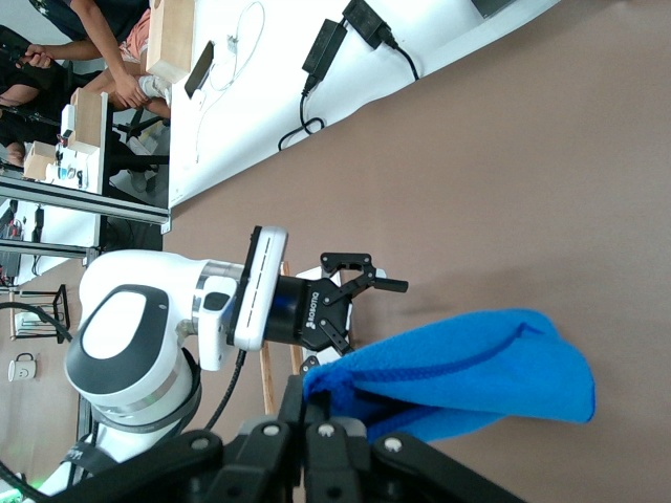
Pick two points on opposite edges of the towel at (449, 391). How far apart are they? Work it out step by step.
Real span ≈ 5.1 cm
Edge pixels: (441, 321), (455, 436)
Span in pixels = √((455 − 441)² + (436 − 321)²) = 116 px
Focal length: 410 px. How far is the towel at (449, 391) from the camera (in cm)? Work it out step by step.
Depth = focal length × real span ÷ span in pixels = 410 × 5.1 ÷ 116 = 18.0 cm
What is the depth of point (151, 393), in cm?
37.3
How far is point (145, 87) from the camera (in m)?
1.785
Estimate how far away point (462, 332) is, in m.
0.186
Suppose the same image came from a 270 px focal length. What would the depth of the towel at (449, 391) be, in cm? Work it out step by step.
Depth = focal length × real span ÷ span in pixels = 270 × 5.1 ÷ 116 = 11.9 cm
